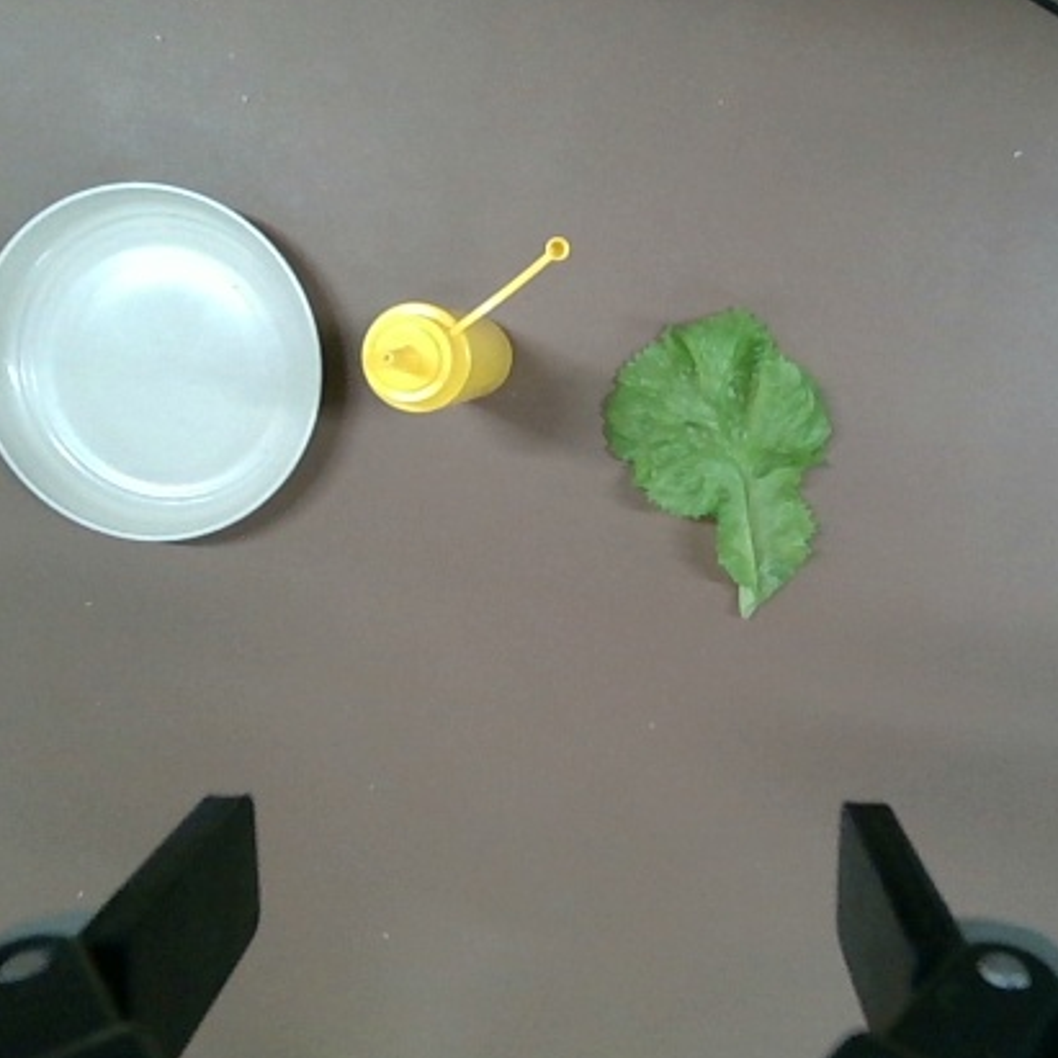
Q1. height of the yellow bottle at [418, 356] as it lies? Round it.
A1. around 16 cm

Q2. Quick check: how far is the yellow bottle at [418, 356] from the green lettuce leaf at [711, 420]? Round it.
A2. around 19 cm

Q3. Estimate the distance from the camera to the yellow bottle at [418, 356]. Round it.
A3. around 42 cm

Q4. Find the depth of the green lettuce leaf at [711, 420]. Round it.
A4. around 55 cm

